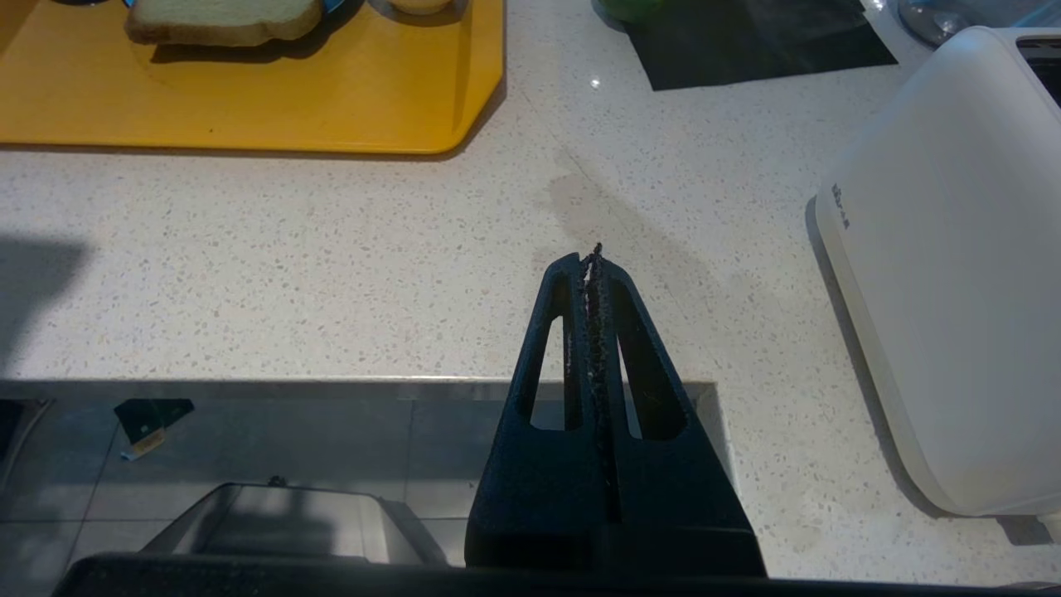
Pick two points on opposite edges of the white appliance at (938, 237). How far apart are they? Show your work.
Actual size ≈ 24.3 cm
Edges: (938, 49), (938, 506)
Size in the image = 506 - 49 = 457 px
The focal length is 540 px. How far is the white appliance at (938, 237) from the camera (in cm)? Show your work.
Distance from the camera = focal length * actual size / size in the image = 540 * 24.3 / 457 = 28.7 cm
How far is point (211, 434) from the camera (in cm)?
112.5
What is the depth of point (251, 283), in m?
0.347
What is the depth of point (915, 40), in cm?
52.0
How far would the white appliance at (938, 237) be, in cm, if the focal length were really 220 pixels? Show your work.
Distance from the camera = focal length * actual size / size in the image = 220 * 24.3 / 457 = 11.7 cm
